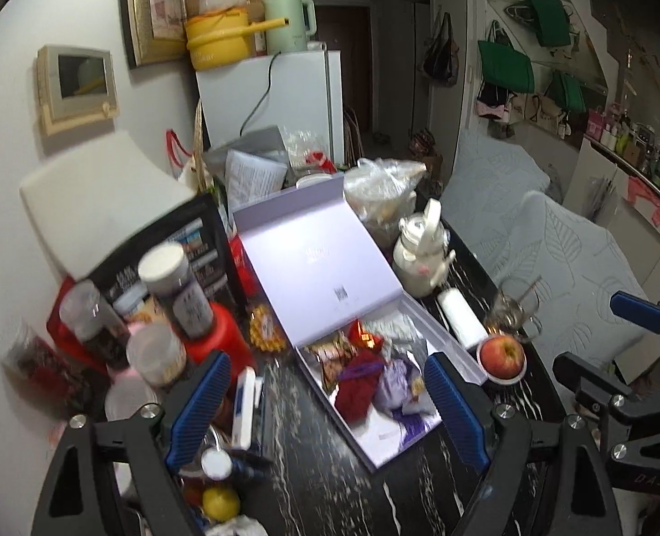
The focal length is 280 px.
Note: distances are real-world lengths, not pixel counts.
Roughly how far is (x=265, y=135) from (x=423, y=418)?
617 mm

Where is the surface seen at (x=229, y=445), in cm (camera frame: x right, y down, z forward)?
(-12.0, 21.4, 27.3)

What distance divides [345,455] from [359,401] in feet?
0.308

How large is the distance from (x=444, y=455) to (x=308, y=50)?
3.993ft

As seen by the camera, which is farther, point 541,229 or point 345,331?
point 541,229

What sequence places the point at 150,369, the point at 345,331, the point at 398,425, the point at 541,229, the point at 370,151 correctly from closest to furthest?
the point at 150,369 < the point at 398,425 < the point at 345,331 < the point at 541,229 < the point at 370,151

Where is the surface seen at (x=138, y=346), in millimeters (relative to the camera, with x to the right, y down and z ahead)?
(-190, 77, 223)

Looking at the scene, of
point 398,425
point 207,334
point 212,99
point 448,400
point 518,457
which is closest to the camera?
point 518,457

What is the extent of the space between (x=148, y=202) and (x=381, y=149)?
3175 millimetres

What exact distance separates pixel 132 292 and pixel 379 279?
40.9cm

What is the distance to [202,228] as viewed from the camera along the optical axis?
379 millimetres

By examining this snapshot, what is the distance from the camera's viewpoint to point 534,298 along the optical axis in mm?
410

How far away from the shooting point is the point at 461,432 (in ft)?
0.248

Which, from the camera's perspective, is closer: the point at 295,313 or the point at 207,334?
the point at 207,334

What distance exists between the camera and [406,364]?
1.331 ft

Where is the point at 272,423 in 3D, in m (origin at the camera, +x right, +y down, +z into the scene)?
(-0.086, 0.234, 0.370)

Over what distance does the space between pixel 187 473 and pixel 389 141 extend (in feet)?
12.337

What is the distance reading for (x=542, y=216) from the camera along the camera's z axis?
0.516m

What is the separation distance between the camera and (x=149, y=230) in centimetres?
32.0

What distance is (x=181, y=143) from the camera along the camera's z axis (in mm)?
800

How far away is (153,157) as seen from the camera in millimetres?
602

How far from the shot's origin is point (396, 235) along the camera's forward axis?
0.642 meters

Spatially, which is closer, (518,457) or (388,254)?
(518,457)
